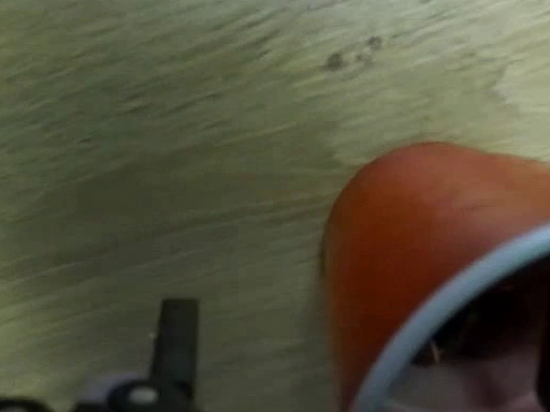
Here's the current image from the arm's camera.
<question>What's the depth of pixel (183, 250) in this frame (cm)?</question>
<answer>Around 24.3 centimeters</answer>
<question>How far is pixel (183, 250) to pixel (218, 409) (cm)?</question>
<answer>Around 5.8 centimeters</answer>
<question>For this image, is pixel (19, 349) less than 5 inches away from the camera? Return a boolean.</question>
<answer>False</answer>
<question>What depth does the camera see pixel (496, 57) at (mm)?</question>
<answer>Around 236 millimeters</answer>
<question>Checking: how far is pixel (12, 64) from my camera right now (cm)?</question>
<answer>Around 22.2 centimeters</answer>
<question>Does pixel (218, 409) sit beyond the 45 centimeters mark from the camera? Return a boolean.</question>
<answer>False</answer>
